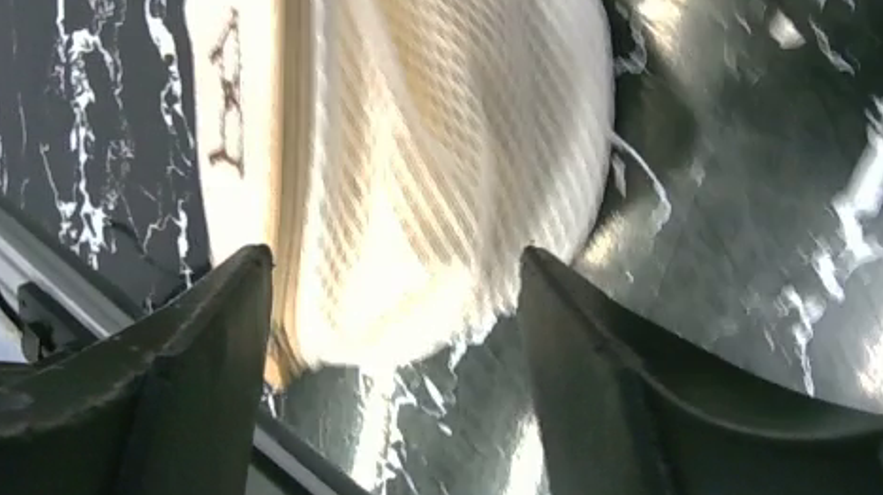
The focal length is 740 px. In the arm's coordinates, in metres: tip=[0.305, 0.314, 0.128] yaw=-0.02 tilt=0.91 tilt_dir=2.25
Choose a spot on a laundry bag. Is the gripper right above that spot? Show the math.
Laundry bag: pixel (411, 101)
Going straight down, the gripper lands at: (625, 162)
Gap right in the picture ≈ -0.027 m
Gap up in the picture ≈ 0.026 m
Picture right, in the arm's axes = (cos(yaw), sin(yaw)) = (cos(-0.02), sin(-0.02)) = (1.000, -0.020)
Picture up, in the arm's axes = (-sin(yaw), cos(yaw)) = (0.020, 1.000)
Move = gap right × picture right + gap up × picture up = -0.027 × (1.000, -0.020) + 0.026 × (0.020, 1.000) = (-0.026, 0.027) m
Goal = tip + move = (0.305, 0.314) + (-0.026, 0.027) = (0.279, 0.341) m
Length of the move = √((-0.026)² + 0.027²) = 0.037 m
Lined up (within 0.02 m)? 0.037 ≥ 0.02, so no
